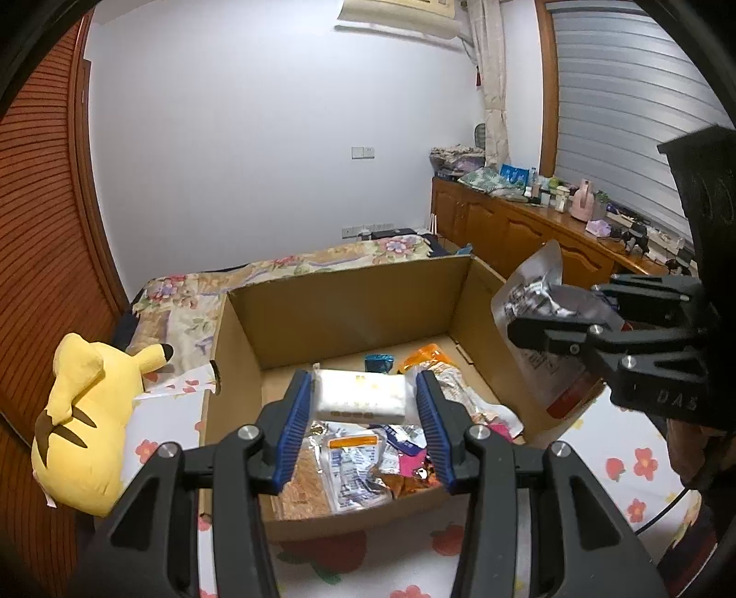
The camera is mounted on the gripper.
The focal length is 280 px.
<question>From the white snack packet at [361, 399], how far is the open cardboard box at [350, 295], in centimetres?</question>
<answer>22.3 centimetres.</answer>
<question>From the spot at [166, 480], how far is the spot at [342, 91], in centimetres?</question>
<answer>208.2 centimetres.</answer>
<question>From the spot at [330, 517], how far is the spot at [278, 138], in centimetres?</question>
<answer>195.7 centimetres.</answer>
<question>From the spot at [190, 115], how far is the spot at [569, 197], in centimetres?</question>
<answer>238.5 centimetres.</answer>
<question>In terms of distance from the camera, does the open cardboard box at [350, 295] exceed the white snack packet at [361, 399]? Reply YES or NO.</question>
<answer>YES.</answer>
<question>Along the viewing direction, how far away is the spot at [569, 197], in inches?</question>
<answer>49.7 inches.</answer>
